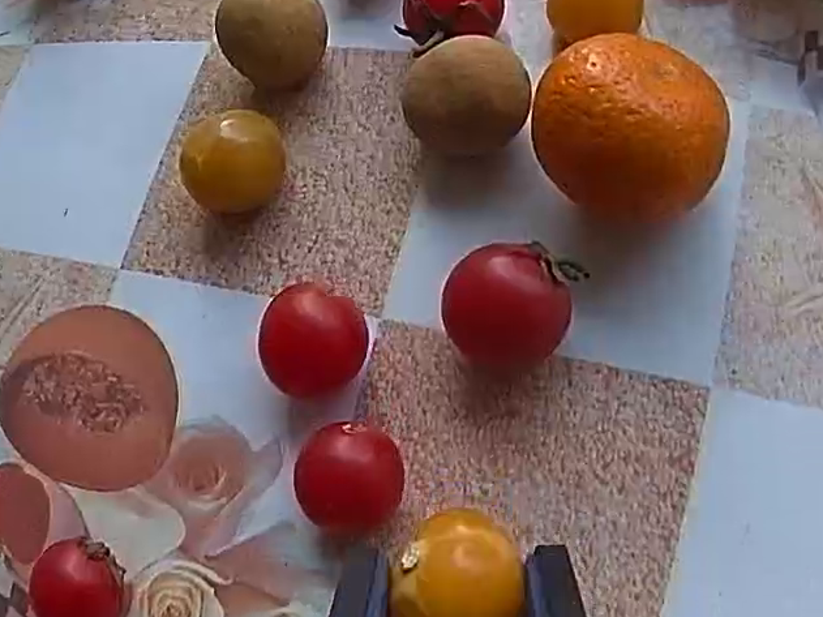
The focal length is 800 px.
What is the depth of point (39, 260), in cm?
18.2
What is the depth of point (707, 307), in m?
0.150
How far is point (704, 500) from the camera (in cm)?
14.2
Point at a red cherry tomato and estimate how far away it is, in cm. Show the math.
Pixel: (314, 333)
Edges: (261, 320), (362, 366)
Size in the image = √((362 - 261)² + (366 - 320)²) = 111 px
Real size ≈ 2.1 cm
Distance from the camera = focal length × real size / size in the image = 800 × 2.1 / 111 = 15.1 cm
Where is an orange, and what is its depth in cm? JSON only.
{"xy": [626, 120], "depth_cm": 12.8}
